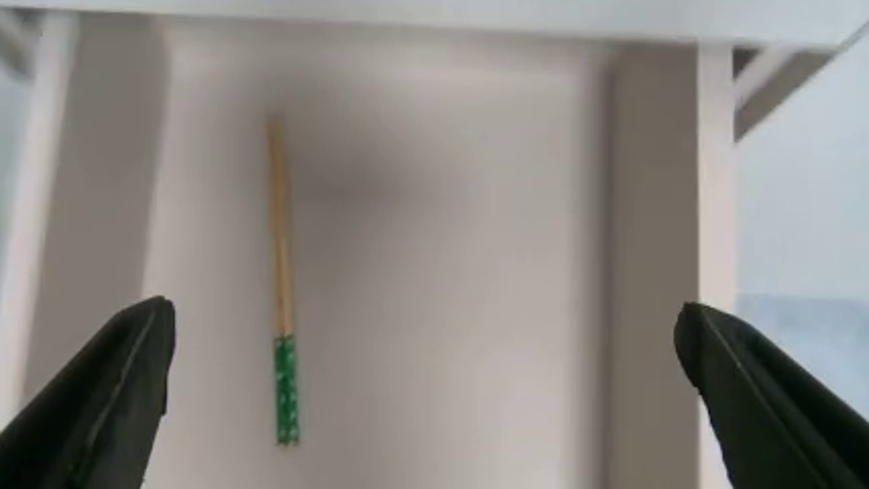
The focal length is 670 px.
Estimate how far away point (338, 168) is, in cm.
45.6
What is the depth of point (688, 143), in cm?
32.4
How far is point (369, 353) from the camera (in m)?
0.455
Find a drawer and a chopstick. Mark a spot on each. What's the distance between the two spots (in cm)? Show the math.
Drawer: at (39, 278), depth ≈ 32.9 cm
Chopstick: at (279, 306), depth ≈ 45.9 cm
Offset in the image plane ≈ 10.0 cm
Depth offset = 45.9 − 32.9 = 13.0 cm
Distance = √(offset in the image plane² + depth offset²) = √(10.0² + 13.0²) = 16.4 cm
